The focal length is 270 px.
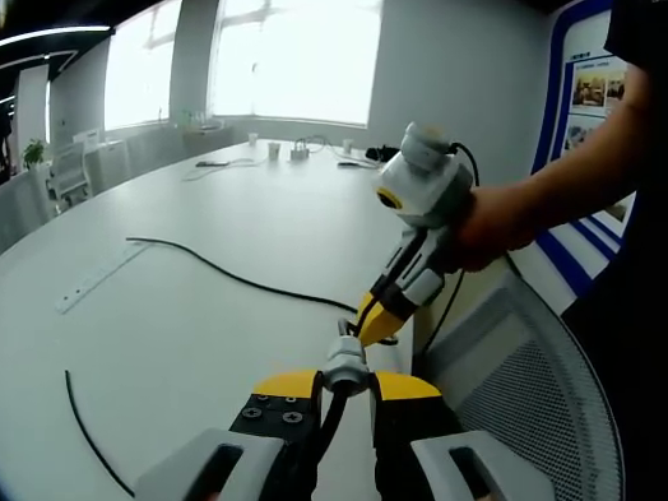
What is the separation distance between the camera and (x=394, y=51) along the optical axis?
5.765 feet

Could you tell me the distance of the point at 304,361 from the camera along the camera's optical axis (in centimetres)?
32.8

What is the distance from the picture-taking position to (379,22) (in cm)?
167.0

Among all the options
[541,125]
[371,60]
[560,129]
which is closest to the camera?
[560,129]

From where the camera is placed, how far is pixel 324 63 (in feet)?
6.675

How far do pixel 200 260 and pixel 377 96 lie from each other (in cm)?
210.2

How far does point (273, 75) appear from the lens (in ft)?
7.275

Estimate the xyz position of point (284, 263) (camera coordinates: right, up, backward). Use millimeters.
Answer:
(-96, -25, -521)

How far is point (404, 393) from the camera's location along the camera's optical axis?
0.282 feet

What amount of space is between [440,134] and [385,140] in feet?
7.130

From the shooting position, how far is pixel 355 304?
1.434 ft

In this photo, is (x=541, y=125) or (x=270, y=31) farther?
(x=270, y=31)

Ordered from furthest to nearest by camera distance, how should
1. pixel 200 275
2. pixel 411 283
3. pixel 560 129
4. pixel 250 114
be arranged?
pixel 250 114, pixel 560 129, pixel 200 275, pixel 411 283

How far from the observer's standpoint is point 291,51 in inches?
80.57

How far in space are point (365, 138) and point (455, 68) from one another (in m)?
1.024

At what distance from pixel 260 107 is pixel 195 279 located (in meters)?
2.534

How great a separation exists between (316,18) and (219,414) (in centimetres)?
282.2

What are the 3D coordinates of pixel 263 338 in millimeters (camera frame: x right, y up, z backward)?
(-99, -122, -353)

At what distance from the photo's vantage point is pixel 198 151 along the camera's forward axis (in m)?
2.361

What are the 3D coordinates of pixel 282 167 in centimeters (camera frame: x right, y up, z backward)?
(-24.1, 38.3, -119.5)

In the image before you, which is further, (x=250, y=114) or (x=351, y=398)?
(x=250, y=114)

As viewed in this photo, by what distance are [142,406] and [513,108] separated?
101.57 inches
